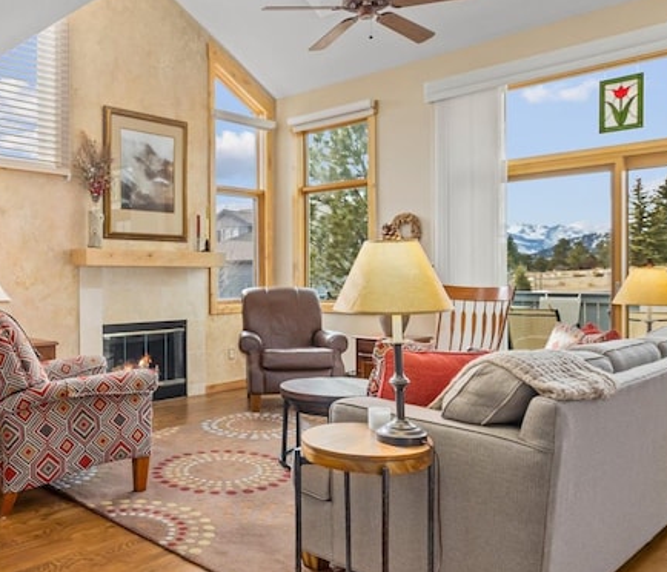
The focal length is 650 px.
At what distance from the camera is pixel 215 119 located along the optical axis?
6408 millimetres

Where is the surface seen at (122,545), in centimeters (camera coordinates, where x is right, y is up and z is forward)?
(-87, -107, 270)

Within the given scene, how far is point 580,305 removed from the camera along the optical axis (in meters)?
4.90

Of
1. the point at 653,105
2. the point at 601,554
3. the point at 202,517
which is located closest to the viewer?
the point at 601,554

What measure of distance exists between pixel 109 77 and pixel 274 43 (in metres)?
1.55

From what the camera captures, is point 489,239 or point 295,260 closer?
point 489,239

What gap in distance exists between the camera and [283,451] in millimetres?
3684

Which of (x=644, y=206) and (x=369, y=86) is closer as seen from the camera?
(x=644, y=206)

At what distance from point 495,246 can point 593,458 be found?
3485 millimetres

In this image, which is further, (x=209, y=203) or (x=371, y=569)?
(x=209, y=203)

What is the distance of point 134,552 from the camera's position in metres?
2.62

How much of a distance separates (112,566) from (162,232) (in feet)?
12.5

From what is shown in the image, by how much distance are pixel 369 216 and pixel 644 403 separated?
4184 millimetres

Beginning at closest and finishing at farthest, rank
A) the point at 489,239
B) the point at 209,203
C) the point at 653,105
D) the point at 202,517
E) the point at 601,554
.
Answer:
the point at 601,554, the point at 202,517, the point at 653,105, the point at 489,239, the point at 209,203

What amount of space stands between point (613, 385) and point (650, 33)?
3.42 meters

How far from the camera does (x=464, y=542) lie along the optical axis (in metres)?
1.87

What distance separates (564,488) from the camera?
175 centimetres

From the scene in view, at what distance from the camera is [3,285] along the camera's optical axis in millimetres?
4977

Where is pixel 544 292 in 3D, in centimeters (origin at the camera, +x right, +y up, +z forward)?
(169, -6, 510)

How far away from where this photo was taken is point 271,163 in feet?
22.8

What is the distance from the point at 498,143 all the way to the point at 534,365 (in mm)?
3669

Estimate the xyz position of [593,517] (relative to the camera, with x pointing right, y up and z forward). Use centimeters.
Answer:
(81, -72, 194)

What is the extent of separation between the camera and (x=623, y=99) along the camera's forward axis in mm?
4598
